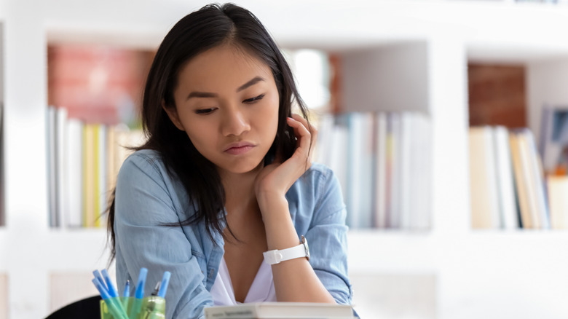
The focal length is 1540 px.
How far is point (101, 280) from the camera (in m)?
2.397
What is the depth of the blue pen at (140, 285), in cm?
237.1
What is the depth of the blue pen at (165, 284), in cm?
244.3
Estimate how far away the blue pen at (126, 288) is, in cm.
246.8
